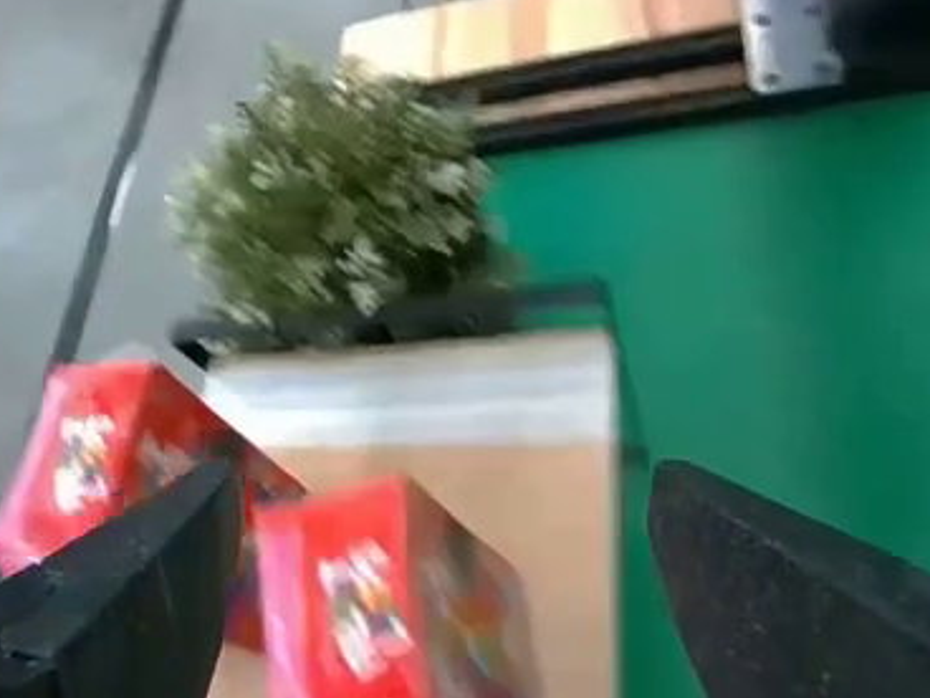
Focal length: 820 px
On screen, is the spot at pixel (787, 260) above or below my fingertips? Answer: In the image, the spot at pixel (787, 260) is above the fingertips.
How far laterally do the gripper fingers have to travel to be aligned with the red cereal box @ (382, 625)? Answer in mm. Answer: My estimate is 8 millimeters to the left.
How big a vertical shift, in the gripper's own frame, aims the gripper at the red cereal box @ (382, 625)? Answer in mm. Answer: Offset is 73 millimeters down.
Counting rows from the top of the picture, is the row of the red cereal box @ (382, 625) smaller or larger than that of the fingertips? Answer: The row number is larger for the red cereal box @ (382, 625).
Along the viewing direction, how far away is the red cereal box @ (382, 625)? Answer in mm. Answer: I'd estimate 195 millimeters.
